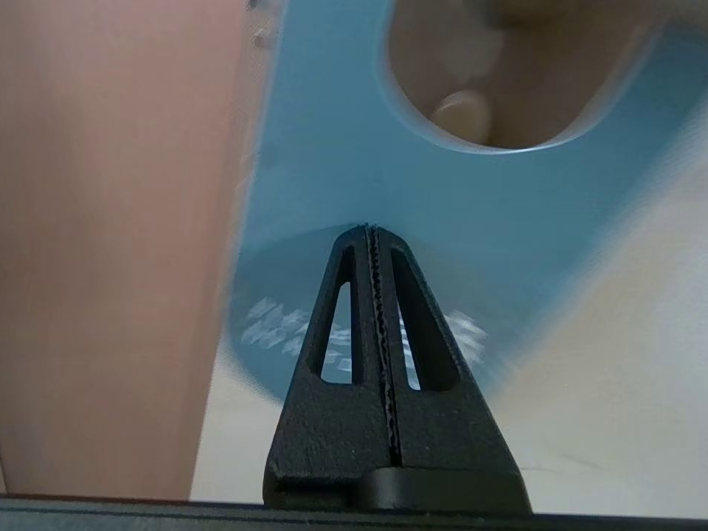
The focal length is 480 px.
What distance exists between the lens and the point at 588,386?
19.9 cm

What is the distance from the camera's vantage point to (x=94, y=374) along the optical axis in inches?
18.21

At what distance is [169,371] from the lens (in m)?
0.41

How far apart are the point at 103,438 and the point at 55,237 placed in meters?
0.26

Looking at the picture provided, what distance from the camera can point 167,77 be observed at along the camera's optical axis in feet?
0.98

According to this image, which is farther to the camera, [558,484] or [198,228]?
[198,228]

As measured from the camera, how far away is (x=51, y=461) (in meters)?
0.59

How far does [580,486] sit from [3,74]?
1.467ft

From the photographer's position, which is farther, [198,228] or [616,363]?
[198,228]

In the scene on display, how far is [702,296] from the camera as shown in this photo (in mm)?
175

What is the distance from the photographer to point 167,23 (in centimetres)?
28.4

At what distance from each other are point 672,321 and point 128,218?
0.34 m

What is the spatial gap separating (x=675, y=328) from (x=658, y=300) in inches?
0.54

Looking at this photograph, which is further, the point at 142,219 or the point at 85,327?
the point at 85,327

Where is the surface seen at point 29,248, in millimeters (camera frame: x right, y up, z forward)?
(-292, 15, 406)

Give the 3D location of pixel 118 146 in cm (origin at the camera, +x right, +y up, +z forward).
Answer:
(-16.7, 8.4, 32.5)

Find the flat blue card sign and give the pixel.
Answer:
(350, 184)

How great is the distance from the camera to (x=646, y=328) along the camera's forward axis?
182mm
